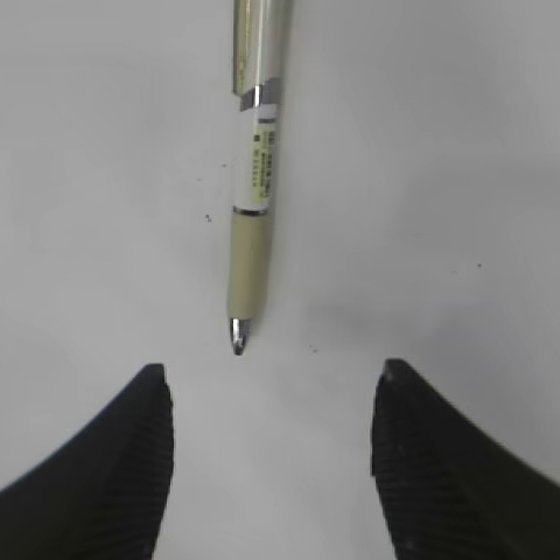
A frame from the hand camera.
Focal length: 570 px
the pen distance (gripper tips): 4.4 inches
